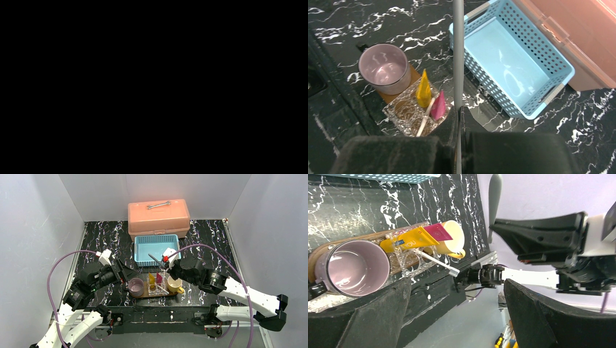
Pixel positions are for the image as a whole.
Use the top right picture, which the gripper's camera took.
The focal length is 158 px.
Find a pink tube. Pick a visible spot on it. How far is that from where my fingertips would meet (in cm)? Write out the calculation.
Where the fingertips would meet: pixel (460, 108), depth ~ 14.9 cm
Pink tube: pixel (438, 105), depth ~ 23.7 cm
Ahead = object depth - fingertip depth = 23.7 - 14.9 = 8.8 cm
Right of the fingertips ~ -3.3 cm
Down from the fingertips ~ 0.6 cm
Distance = sqrt(ahead**2 + right**2 + down**2) = sqrt(8.8**2 + (-3.3)**2 + 0.6**2) = 9.4 cm
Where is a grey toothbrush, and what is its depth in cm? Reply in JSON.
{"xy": [458, 54], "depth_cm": 13.1}
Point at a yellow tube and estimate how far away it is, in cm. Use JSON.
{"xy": [424, 90], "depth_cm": 24.8}
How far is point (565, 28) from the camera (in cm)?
38.1
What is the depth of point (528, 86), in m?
0.468
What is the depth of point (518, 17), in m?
0.447
